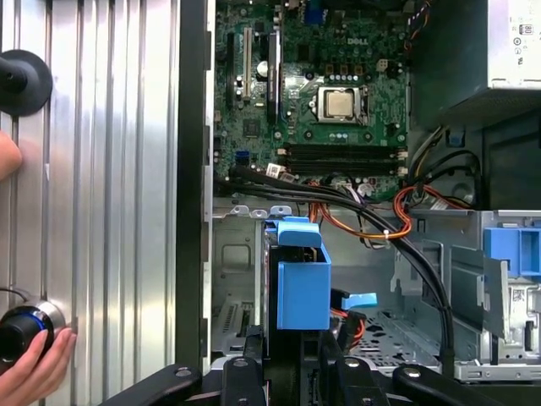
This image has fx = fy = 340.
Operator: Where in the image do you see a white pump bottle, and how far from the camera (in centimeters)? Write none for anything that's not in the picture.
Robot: none
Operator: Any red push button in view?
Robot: Nope.
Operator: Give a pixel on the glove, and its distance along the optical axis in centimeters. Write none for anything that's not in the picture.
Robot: none
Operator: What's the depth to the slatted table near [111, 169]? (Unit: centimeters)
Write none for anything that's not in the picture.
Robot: Approximately 42.5 cm.
